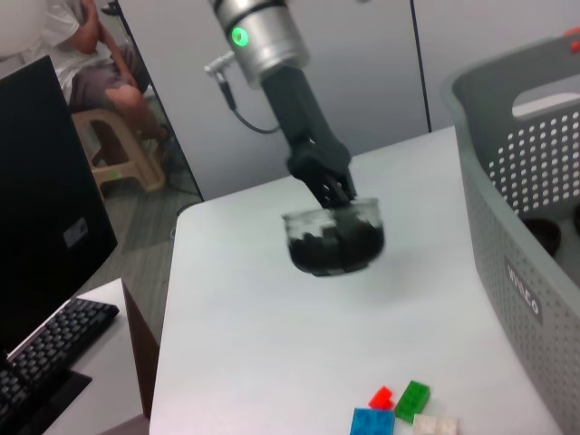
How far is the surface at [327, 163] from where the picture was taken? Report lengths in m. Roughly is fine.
0.48 metres
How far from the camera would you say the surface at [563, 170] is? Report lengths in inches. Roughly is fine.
21 inches
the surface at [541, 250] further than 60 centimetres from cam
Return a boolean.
False
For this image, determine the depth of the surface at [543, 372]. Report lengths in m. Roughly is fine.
0.38 metres
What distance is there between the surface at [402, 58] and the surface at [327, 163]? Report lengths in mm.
399 millimetres
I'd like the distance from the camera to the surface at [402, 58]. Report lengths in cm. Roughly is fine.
80 centimetres
